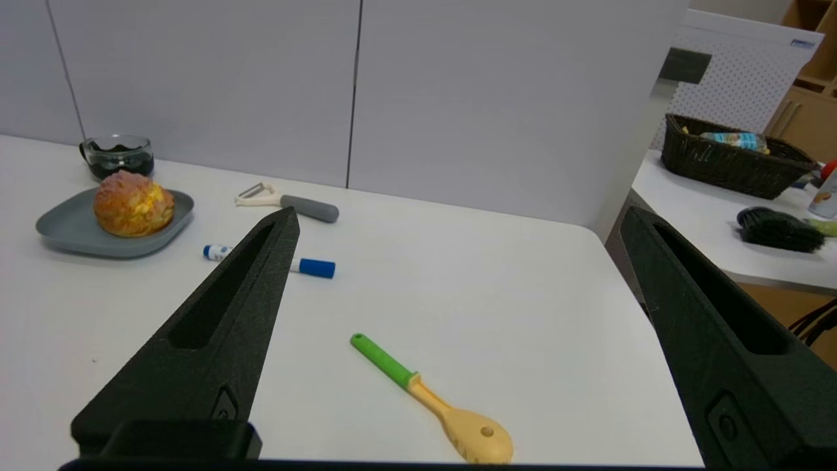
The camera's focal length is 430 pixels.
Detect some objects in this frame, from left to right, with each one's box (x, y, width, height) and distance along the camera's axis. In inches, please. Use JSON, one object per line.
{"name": "gray plate", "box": [36, 188, 158, 70], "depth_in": 18.6}
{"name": "glass cup", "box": [79, 134, 75, 45], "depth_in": 21.7}
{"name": "round bread bun", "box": [94, 170, 80, 67], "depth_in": 18.1}
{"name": "blue and white marker", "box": [203, 244, 132, 35], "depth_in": 18.3}
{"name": "gray handled peeler", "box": [235, 183, 104, 40], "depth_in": 22.3}
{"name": "green and yellow spoon", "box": [350, 334, 163, 130], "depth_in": 12.5}
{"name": "dark woven basket", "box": [662, 114, 155, 86], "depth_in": 38.8}

